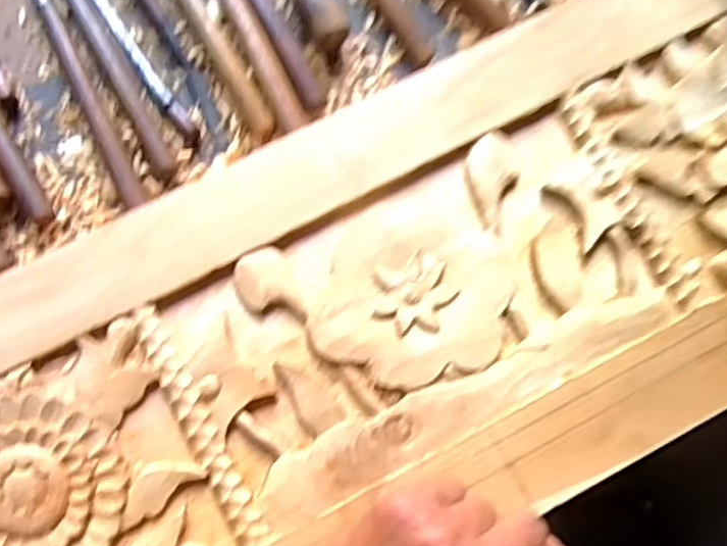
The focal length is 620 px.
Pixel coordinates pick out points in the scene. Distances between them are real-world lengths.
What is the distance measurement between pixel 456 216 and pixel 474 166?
32 mm

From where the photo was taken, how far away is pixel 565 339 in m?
0.371

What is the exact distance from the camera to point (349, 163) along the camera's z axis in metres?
0.374

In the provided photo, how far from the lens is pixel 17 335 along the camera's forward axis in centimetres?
32.0

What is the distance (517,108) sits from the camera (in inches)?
15.59

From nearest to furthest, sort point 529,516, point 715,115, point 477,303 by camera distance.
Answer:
point 529,516
point 477,303
point 715,115

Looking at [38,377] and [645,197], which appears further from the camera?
[645,197]

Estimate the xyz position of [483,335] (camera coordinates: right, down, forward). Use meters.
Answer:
(0.067, 0.037, 0.364)

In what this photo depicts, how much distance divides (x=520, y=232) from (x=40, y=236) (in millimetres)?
302

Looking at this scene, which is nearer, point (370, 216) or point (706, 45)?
point (370, 216)

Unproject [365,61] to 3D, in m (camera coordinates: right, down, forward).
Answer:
(-0.001, -0.145, 0.448)

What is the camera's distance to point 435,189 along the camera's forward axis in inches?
14.89

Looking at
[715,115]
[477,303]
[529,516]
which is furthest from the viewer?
[715,115]

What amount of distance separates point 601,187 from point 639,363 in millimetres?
106

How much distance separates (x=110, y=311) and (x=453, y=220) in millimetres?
205

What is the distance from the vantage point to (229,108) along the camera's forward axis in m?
0.422

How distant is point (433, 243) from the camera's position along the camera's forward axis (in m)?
0.369

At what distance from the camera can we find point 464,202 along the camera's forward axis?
1.257 ft

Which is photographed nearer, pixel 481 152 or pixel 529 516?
pixel 529 516

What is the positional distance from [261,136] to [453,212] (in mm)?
137

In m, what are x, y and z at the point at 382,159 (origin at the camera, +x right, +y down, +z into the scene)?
(0.010, -0.066, 0.378)

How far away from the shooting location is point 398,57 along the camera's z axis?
45.0 cm

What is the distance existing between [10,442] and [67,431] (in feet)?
0.100
